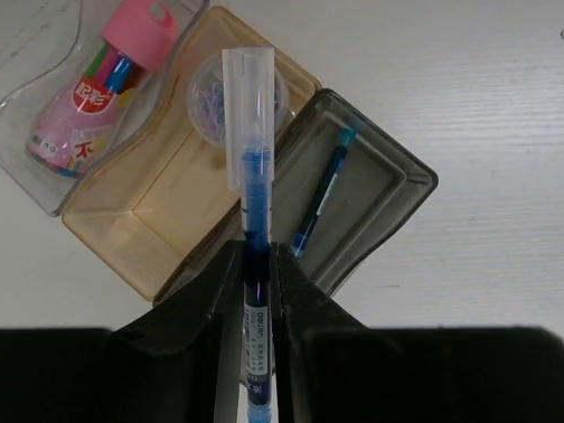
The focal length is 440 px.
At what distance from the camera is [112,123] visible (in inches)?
11.53

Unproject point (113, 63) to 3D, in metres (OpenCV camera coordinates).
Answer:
(-0.108, -0.095, 0.277)

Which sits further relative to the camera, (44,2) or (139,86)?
(44,2)

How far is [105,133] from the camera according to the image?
0.962ft

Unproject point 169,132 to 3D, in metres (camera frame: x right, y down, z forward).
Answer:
(-0.079, -0.056, 0.306)

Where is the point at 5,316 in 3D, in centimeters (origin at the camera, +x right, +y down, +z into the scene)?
(-22.7, 8.6, 35.4)

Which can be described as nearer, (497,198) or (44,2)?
(497,198)

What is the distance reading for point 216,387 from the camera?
0.068 meters

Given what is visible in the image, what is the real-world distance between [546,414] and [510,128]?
0.288 m

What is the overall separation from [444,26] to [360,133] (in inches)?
3.53

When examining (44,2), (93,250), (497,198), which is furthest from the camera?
(44,2)

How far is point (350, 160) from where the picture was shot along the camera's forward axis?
0.967 ft

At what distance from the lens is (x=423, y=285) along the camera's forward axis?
0.969ft

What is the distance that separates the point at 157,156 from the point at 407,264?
0.191 m

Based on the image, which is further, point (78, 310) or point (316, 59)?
point (78, 310)

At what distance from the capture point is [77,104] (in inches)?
10.92

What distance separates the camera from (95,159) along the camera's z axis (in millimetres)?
299

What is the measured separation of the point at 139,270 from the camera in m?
0.260

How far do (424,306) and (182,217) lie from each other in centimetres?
17.9

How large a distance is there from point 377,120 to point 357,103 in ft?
0.058

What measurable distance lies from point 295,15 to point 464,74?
4.70 inches

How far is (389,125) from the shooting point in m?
0.292

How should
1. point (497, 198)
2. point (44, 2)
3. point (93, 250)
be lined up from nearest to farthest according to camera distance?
1. point (93, 250)
2. point (497, 198)
3. point (44, 2)
